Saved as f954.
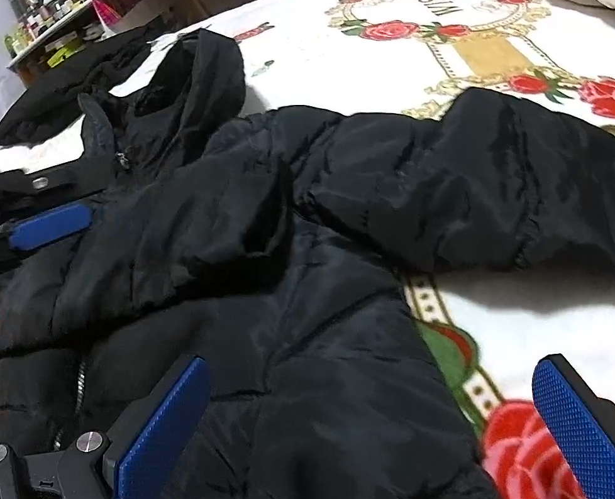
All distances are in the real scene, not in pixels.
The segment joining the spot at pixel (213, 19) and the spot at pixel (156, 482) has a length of one hundred twenty-four centimetres.
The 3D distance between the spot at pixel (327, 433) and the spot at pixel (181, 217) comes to seventeen centimetres.
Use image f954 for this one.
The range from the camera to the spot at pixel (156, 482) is eight centimetres.
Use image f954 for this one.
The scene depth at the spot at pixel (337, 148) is twenty-eight centimetres.
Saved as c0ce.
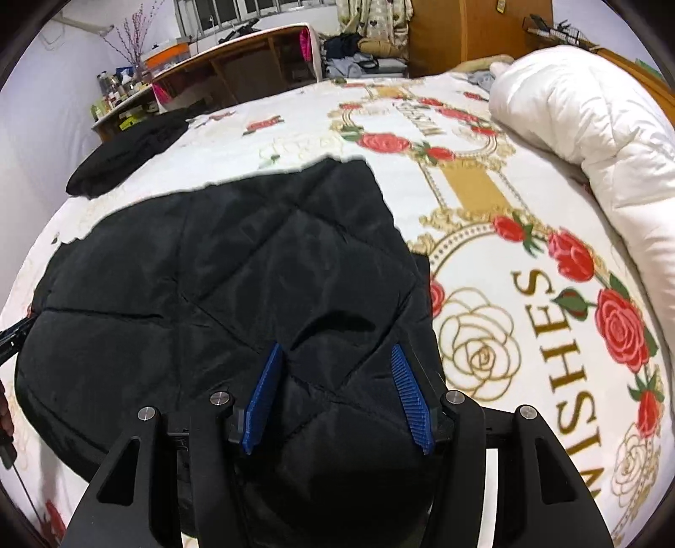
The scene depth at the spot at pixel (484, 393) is seventeen centimetres.
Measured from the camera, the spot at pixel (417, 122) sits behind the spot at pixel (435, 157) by ten centimetres.
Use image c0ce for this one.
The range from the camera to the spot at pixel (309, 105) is sixty-three centimetres.
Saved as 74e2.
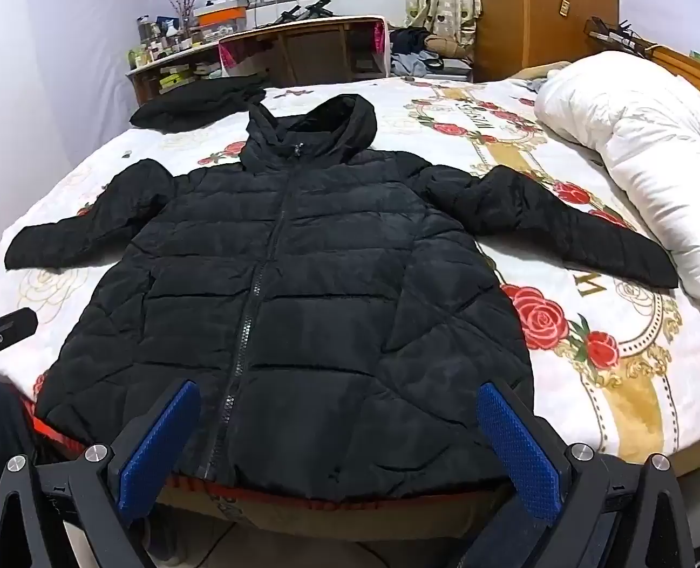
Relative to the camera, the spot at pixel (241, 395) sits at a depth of twenty-five centimetres.
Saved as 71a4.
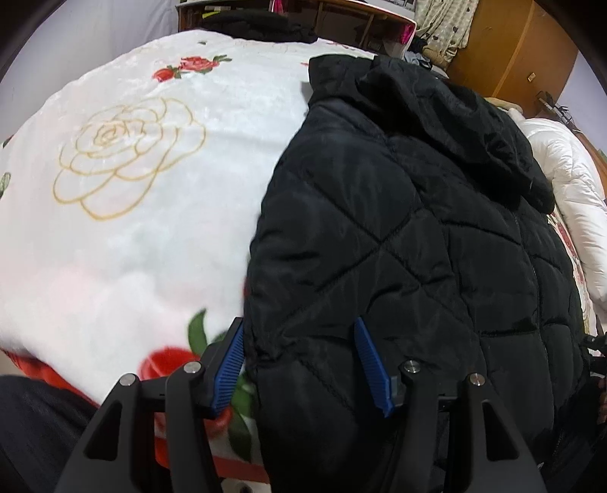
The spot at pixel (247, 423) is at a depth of nine centimetres.
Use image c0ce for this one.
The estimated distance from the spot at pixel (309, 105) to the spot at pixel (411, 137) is thirty-nine centimetres.
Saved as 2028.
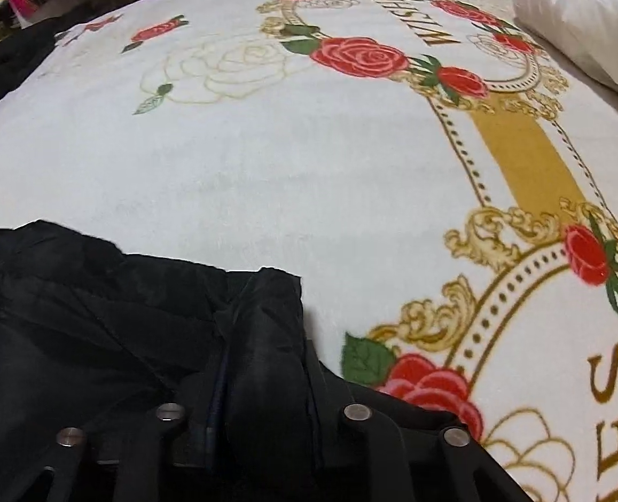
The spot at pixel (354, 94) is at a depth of twenty-five centimetres.
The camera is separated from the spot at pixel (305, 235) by eighteen centimetres.
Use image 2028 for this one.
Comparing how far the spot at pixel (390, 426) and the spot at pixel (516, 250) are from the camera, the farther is the spot at pixel (516, 250).
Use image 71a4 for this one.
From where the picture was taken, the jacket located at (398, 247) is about thirteen centimetres away.
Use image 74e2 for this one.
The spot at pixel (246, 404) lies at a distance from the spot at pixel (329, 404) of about seven centimetres.
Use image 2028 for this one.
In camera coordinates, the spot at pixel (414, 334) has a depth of fifteen centimetres.
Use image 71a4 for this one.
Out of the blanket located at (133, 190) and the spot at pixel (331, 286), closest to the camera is the spot at pixel (331, 286).
